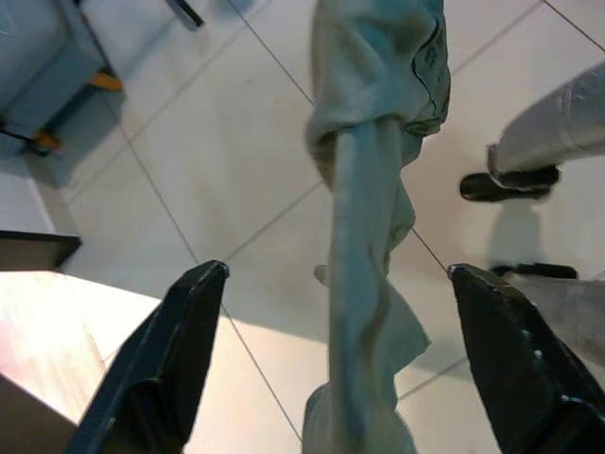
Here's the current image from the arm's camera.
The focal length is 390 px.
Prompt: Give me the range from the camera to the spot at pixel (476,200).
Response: approximately 35.6 in

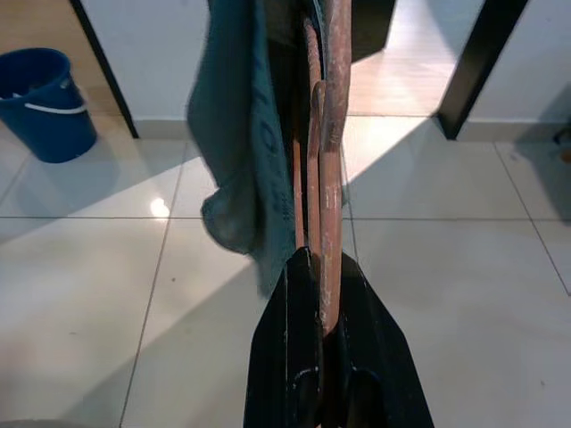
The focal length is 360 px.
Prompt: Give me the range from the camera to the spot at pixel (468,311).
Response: approximately 34.5 in

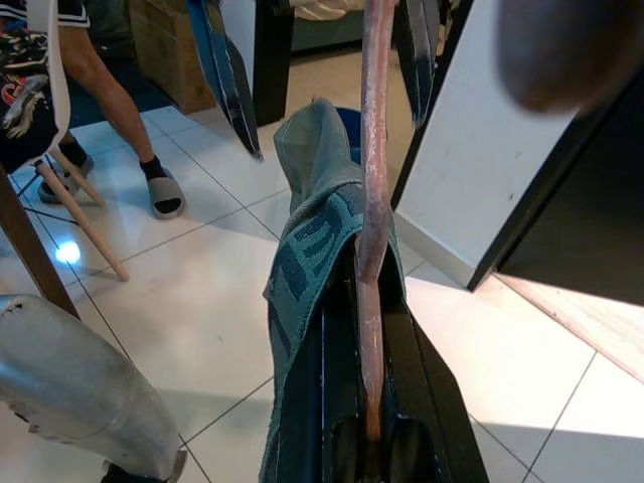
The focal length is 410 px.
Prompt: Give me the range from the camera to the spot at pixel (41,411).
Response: approximately 14.6 in

